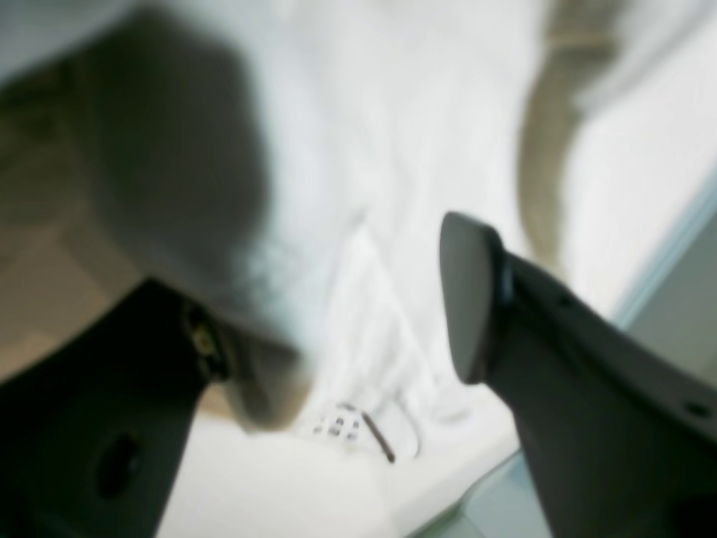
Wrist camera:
pixel (489, 364) further than 7 inches from cam
Return a boolean.
Answer: false
How far away does pixel (181, 304) sit from the point where this was shot, in inches? Reply in plain English.
Answer: I'd estimate 3.3 inches.
I'd like to know the distance between pixel (676, 388) and pixel (489, 364). Answer in inches. Reply in plain English.
Answer: I'd say 1.5 inches.
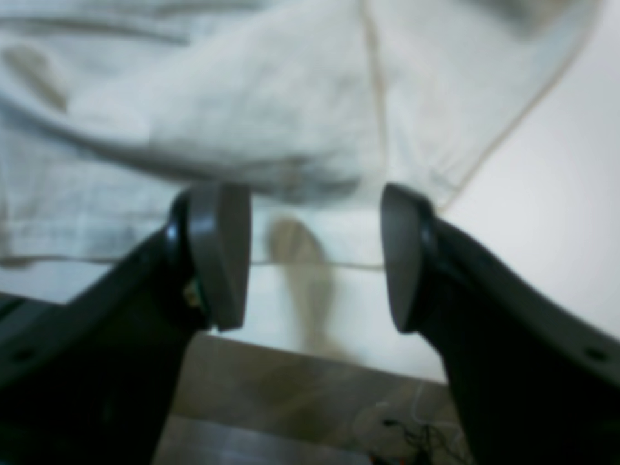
pixel (586, 154) further than 3.8 inches from cam
Return a boolean.
Answer: true
How far away does pixel (296, 288) sit from the point where this was shot, in inches? Reply in plain English.
Answer: I'd estimate 7.2 inches.
I'd like to know the distance between pixel (296, 288) and pixel (21, 50). Answer in inches. Reply in plain English.
Answer: I'd say 6.2 inches.
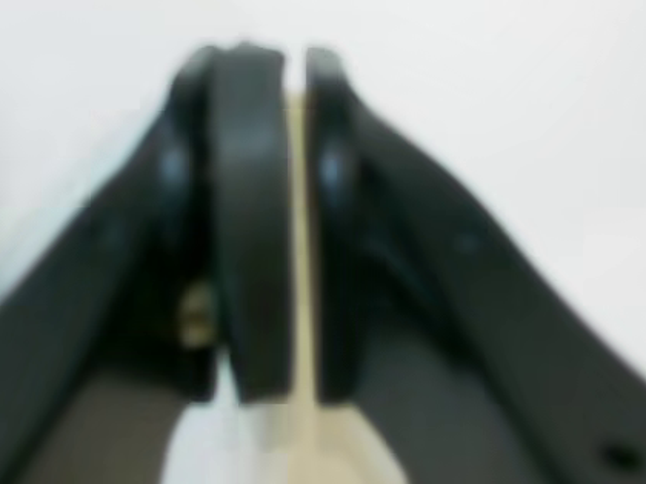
pixel (552, 334) further than 4 inches from cam
Return a boolean.
Answer: false
How far away does pixel (89, 34) sit from the point where this was shot, in inches? Reply in plain English.
Answer: I'd estimate 5.6 inches.
I'd like to know the distance between pixel (13, 94) and pixel (277, 435). Answer in inches. Reply in plain English.
Answer: I'd say 3.0 inches.
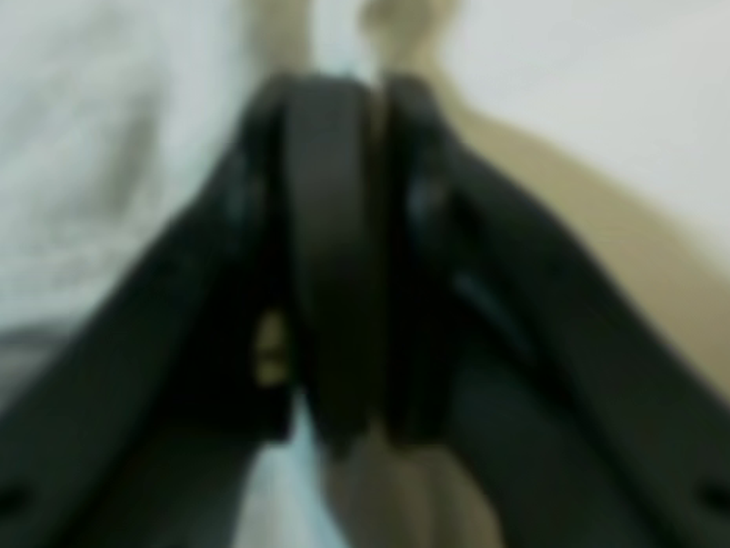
pixel (602, 335) further than 1.7 inches from cam
Return a boolean.
Answer: true
How far away does pixel (164, 284) sit from the point where this was shot, in inches? Reply in plain English.
Answer: I'd estimate 3.3 inches.
I'd like to know the distance between pixel (164, 284) and pixel (602, 335). Answer in inches. Reply in plain English.
Answer: I'd say 1.6 inches.
